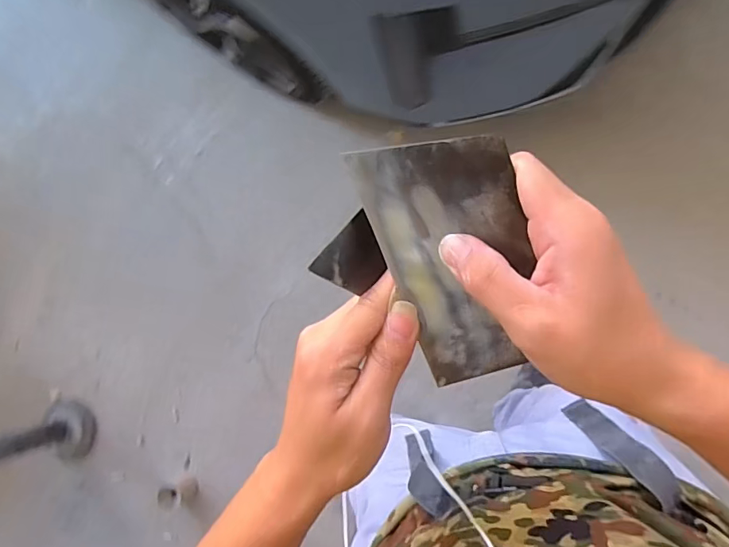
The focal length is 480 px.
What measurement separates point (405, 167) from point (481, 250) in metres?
0.055

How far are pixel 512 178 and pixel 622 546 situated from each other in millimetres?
233

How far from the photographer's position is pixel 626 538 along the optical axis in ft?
0.968

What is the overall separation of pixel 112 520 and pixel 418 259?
4.998ft

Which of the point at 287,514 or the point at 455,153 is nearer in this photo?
the point at 455,153

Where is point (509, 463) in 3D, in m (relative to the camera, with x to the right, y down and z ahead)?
(0.139, 0.181, 0.462)

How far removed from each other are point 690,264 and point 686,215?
130 mm

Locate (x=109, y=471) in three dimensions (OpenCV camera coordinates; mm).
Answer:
(-746, 580, 1418)

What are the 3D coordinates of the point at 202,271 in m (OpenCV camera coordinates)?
(-0.508, -0.006, 1.522)

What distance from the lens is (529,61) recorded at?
104.0 centimetres

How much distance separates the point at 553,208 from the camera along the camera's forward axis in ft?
0.709

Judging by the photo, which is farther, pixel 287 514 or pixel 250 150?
pixel 250 150

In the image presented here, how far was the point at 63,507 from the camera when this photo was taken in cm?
135.8

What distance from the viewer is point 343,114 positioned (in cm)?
125.1

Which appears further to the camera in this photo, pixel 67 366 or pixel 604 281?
pixel 67 366

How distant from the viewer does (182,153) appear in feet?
4.893

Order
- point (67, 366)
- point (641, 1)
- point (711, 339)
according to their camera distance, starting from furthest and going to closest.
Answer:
point (67, 366)
point (711, 339)
point (641, 1)

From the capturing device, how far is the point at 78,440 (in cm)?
139.1

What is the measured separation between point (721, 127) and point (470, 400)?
941 millimetres

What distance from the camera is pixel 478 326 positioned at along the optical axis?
0.848 ft

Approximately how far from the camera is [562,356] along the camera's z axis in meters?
0.215

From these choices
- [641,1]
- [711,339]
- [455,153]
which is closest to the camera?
[455,153]

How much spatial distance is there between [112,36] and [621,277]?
5.663 feet
